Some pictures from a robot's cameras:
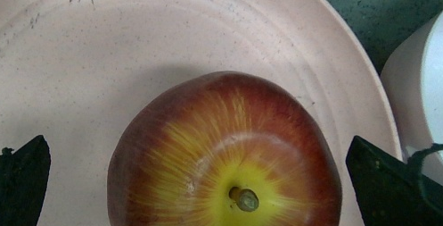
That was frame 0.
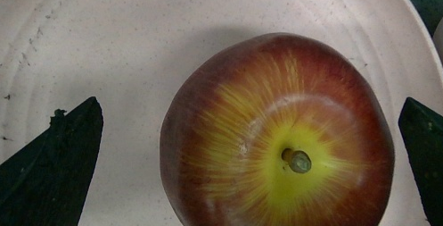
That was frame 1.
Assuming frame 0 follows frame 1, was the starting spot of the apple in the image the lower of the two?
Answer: no
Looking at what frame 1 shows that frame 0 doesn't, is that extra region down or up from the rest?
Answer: down
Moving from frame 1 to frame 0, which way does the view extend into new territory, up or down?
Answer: up
